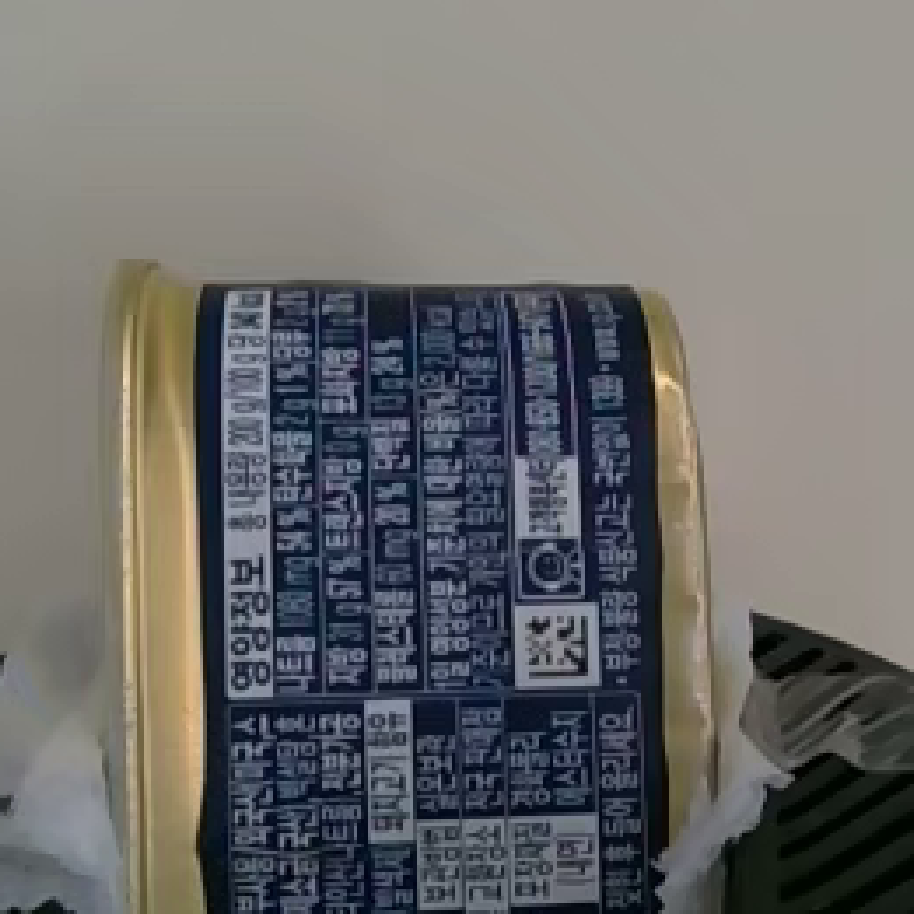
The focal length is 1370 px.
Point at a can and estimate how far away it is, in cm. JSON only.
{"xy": [414, 740], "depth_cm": 10.2}
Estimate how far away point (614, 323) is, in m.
0.108
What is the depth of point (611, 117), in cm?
21.6
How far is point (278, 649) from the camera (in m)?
0.101
